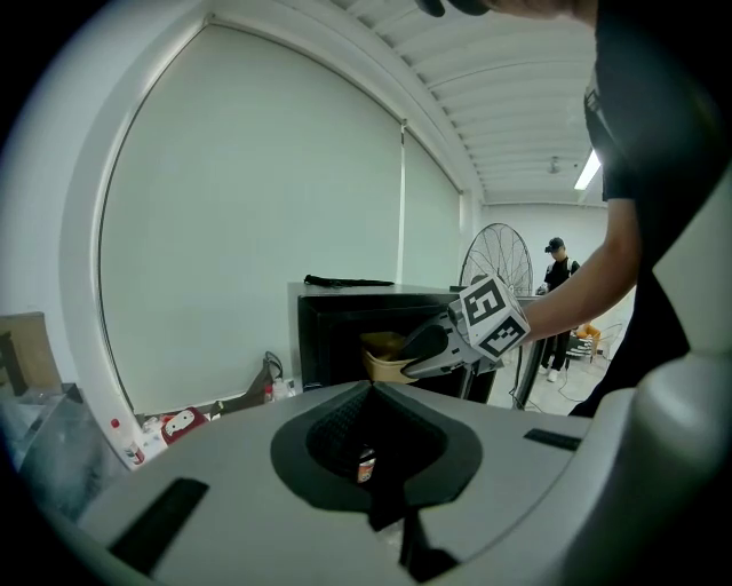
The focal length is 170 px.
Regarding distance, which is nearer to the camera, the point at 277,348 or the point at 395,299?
the point at 395,299

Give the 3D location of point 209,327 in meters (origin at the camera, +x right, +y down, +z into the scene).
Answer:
(-0.669, 0.149, 0.571)

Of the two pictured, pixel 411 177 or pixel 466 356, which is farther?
pixel 411 177

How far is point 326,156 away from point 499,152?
2671mm

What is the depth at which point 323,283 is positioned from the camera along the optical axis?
39.8cm

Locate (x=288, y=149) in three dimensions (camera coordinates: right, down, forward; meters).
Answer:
(-0.419, -0.758, 0.708)

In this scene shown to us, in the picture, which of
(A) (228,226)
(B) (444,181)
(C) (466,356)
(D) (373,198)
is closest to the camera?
(C) (466,356)

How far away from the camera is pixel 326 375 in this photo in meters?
0.193

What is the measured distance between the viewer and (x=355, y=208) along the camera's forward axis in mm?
1083

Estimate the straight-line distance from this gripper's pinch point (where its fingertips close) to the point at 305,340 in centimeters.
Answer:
10.6

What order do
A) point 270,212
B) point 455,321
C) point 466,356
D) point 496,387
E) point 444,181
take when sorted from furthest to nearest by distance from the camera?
point 444,181, point 496,387, point 270,212, point 455,321, point 466,356

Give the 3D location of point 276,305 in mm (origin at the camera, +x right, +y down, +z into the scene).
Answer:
(-456, 61, 795)

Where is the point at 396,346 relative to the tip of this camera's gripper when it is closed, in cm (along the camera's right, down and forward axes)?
(6.4, 8.4, 31.8)

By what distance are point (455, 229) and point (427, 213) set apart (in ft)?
3.355

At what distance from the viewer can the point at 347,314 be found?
0.200m

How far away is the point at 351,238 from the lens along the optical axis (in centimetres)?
109.1

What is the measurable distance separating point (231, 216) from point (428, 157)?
219.0cm

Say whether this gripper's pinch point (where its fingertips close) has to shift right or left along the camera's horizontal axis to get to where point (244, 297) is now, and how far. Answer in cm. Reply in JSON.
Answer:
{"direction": "left", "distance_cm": 56.6}

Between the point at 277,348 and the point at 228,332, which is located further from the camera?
the point at 277,348

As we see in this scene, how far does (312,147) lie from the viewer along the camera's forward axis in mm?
799

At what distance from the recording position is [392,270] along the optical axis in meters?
1.422

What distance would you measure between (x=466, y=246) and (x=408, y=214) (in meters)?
1.703

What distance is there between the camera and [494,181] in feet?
8.193

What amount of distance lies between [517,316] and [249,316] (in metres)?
0.902

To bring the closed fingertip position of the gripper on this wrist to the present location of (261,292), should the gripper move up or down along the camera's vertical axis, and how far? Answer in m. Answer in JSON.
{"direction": "up", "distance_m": 0.055}

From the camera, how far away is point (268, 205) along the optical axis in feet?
2.309

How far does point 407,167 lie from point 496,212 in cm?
284.1
